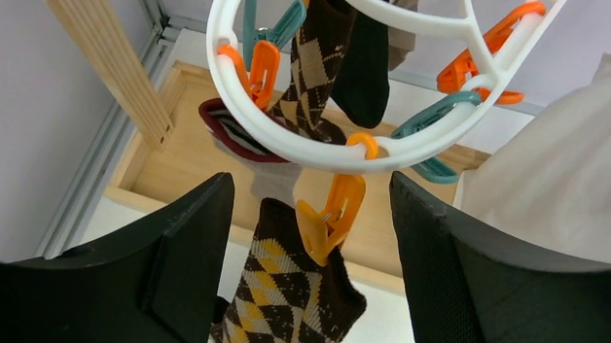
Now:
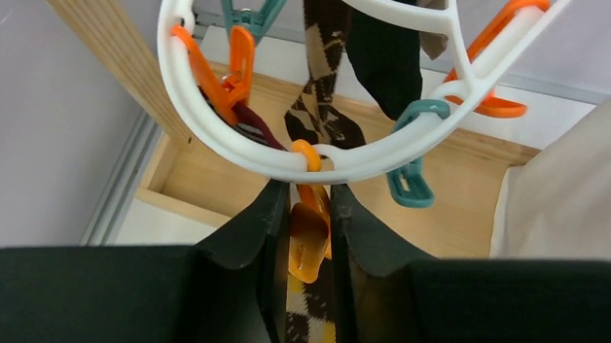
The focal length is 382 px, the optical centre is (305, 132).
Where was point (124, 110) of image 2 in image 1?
[92, 108]
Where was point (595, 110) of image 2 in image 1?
[538, 117]
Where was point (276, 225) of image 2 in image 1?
on the gripper
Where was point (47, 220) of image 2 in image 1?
[8, 218]
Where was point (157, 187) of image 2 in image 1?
[127, 185]
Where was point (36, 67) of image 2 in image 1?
[7, 59]
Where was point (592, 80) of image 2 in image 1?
[534, 93]
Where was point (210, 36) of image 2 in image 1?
[184, 39]
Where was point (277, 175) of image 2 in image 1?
moved
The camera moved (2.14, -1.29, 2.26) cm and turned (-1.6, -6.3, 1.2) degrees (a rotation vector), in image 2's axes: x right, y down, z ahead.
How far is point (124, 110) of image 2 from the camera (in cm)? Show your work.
In image 1: (92, 108)
Lens distortion: small
Corrected for the turn = (92, 108) rotated by (1.6, 6.3, -1.2) degrees = (143, 103)
Disparity in x = 143 - 124 = 19 px
Pixels from centre = 143 - 305 = -162 px
Depth = (focal length × move right - pixels from centre × move ahead) / disparity = (382 × 2.14 - (-162) × 2.26) / 19 = (817.48 - (-366.12)) / 19 = 1183.6 / 19 = 62.3 cm
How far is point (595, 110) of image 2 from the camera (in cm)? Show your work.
In image 1: (538, 117)
Lens distortion: small
Corrected for the turn = (538, 117) rotated by (1.6, 6.3, -1.2) degrees = (600, 99)
Disparity in y = 99 - 110 = -11 px
Pixels from centre = 99 - 132 = -33 px
Depth = (focal length × move down - pixels from centre × move ahead) / disparity = (382 × (-1.29) - (-33) × 2.26) / (-11) = (-492.78 - (-74.58)) / (-11) = -418.2 / (-11) = 38.0 cm
